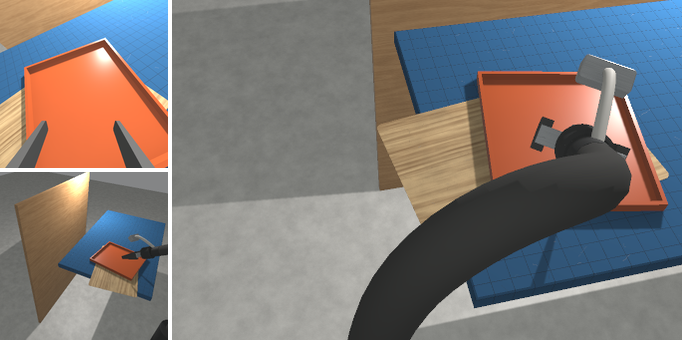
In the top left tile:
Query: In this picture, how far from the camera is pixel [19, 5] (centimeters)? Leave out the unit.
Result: 34.7
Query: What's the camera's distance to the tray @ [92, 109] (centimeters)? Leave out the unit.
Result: 15.4
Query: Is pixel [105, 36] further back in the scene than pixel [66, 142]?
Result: Yes.
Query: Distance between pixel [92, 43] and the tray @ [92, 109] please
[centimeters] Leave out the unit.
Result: 17.2
